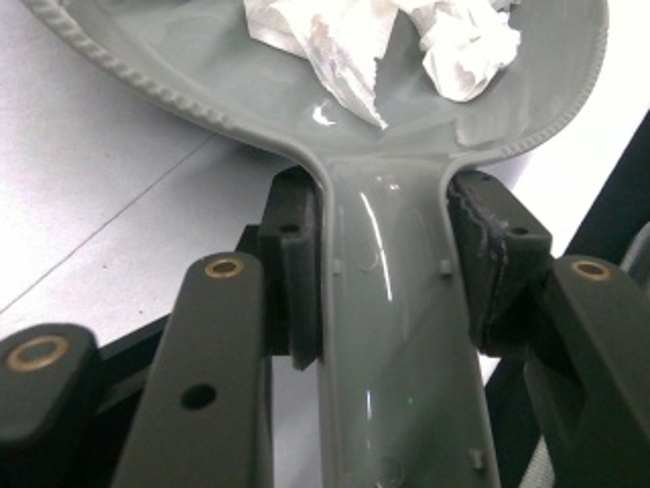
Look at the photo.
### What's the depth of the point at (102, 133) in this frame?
115 mm.

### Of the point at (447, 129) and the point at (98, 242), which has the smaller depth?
The point at (98, 242).

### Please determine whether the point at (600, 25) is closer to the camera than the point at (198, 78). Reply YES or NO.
NO.

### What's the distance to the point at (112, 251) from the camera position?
109 mm.

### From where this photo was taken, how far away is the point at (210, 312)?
68 mm.

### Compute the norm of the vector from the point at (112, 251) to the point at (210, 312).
54 mm.

